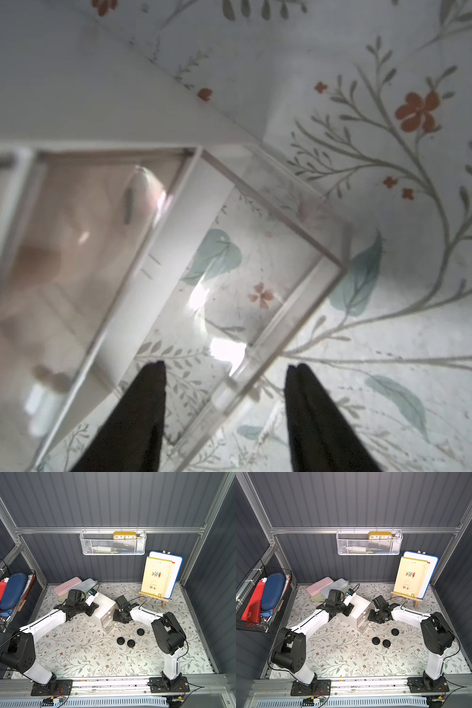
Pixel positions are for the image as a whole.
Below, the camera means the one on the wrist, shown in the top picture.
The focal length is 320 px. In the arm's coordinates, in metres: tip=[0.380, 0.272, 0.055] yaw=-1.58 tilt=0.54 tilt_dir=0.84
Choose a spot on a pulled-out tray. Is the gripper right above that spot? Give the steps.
Pulled-out tray: pixel (259, 273)
Going straight down, the gripper lands at: (274, 313)
Offset right in the picture ≈ -0.006 m
Offset up in the picture ≈ 0.016 m
Picture right, in the arm's axes = (cos(yaw), sin(yaw)) = (cos(-1.58), sin(-1.58)) = (-0.009, -1.000)
Picture up, in the arm's axes = (-sin(yaw), cos(yaw)) = (1.000, -0.009)
Move = offset right × picture right + offset up × picture up = -0.006 × (-0.009, -1.000) + 0.016 × (1.000, -0.009) = (0.016, 0.006) m
Goal = tip + move = (0.380, 0.272) + (0.016, 0.006) = (0.396, 0.278) m
Length of the move = √(0.016² + 0.006²) = 0.017 m
Lined up (within 0.02 m)? 0.017 < 0.02, so yes
